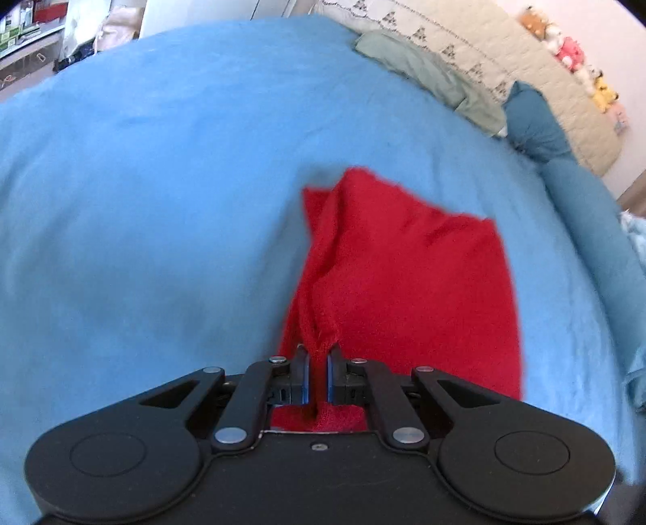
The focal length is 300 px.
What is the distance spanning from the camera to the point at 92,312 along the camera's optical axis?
0.13 meters

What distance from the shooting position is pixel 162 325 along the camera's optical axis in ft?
0.48

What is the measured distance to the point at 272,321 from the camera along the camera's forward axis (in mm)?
179

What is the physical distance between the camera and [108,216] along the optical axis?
15.9cm

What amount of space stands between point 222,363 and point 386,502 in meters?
0.13

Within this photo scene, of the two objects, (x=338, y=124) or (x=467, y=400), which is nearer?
(x=467, y=400)

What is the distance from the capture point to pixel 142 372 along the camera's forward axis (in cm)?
12.8

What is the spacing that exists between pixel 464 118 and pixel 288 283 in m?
0.96

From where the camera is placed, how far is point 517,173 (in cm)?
72.7

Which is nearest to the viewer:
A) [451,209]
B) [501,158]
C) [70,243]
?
[70,243]

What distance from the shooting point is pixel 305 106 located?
0.35 m

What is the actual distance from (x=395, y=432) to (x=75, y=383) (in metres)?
0.15

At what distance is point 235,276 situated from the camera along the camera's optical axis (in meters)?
0.18

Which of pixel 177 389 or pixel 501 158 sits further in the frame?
pixel 501 158

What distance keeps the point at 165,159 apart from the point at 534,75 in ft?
5.26

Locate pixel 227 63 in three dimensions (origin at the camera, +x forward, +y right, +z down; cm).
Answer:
(33.5, -13.5, -31.0)

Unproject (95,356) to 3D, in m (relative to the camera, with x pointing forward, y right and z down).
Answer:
(0.119, -0.116, 0.040)

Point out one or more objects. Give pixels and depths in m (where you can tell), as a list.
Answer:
- teal bolster [584,225]
- red cloth [410,283]: 0.219 m
- blue bed cover [162,202]: 0.185 m
- green pillow [427,68]: 0.815 m
